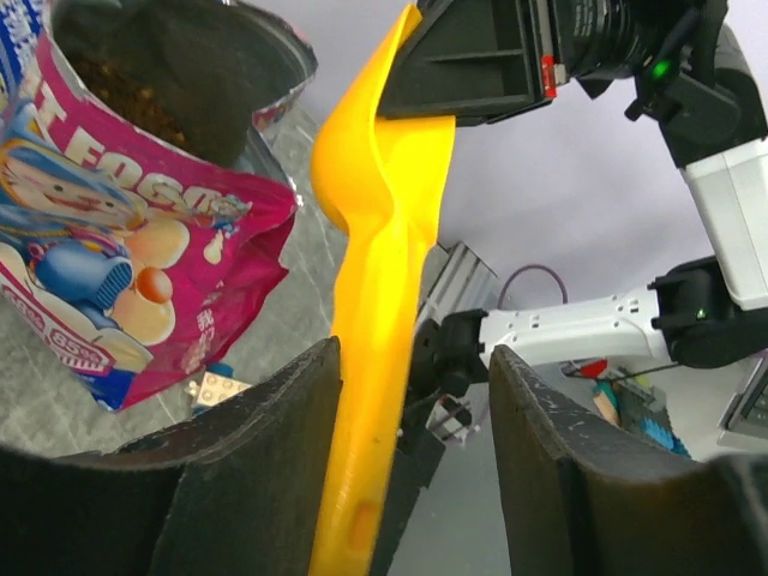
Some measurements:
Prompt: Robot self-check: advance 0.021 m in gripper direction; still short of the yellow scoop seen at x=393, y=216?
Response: yes

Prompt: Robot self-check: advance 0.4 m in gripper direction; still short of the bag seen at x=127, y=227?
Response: no

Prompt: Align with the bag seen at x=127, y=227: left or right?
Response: left

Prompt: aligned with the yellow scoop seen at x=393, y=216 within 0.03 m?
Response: yes

